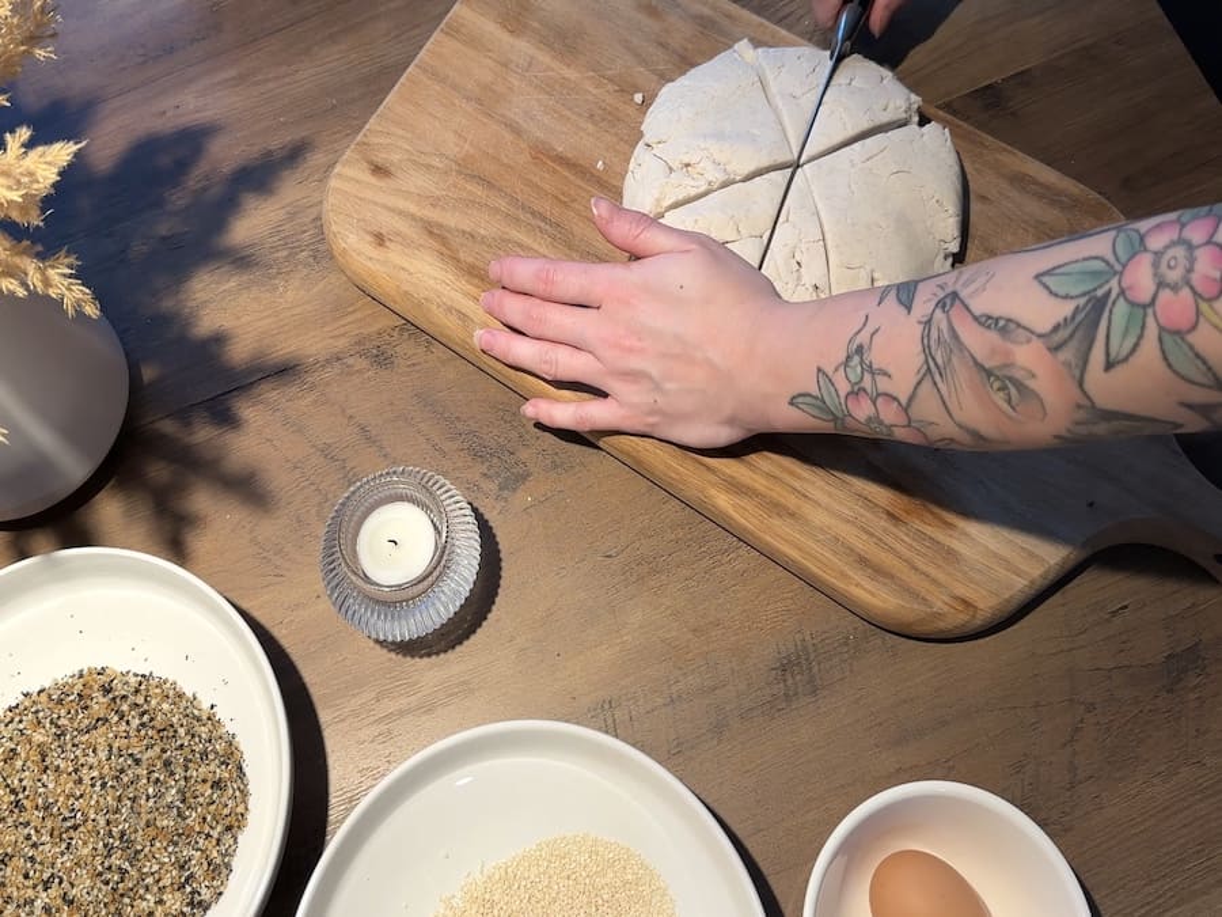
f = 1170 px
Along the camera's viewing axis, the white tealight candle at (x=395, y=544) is 583 mm out.
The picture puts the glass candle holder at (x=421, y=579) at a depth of 571 mm.
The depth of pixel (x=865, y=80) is 619 mm.
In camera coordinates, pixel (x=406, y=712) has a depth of 584 mm.
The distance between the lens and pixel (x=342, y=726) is 581 mm.
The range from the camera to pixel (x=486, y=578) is 602 mm.
